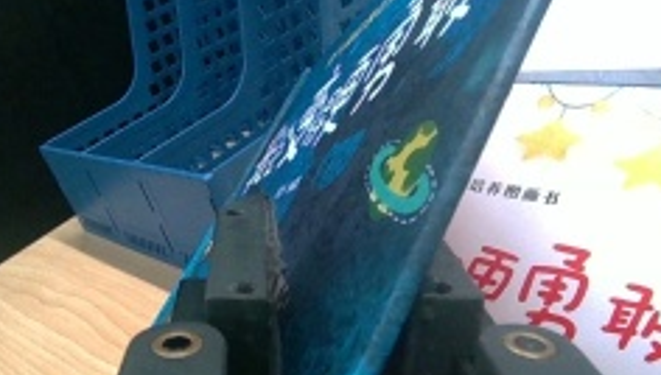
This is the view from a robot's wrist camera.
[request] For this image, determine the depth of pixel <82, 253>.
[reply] 510 millimeters
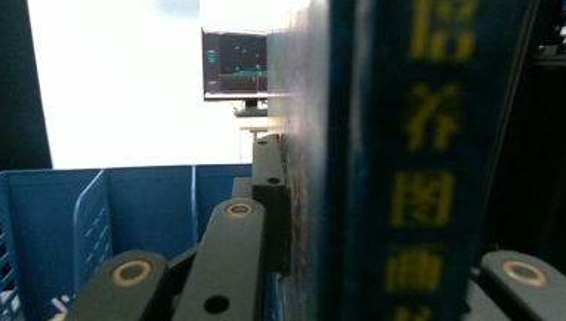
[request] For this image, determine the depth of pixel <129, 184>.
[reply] 303 millimeters
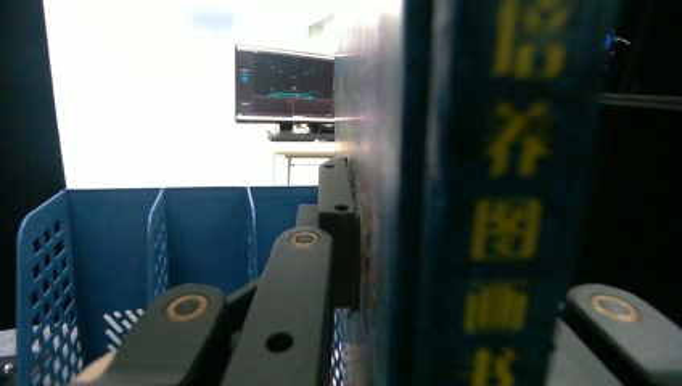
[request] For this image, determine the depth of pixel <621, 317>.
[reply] 62 millimeters
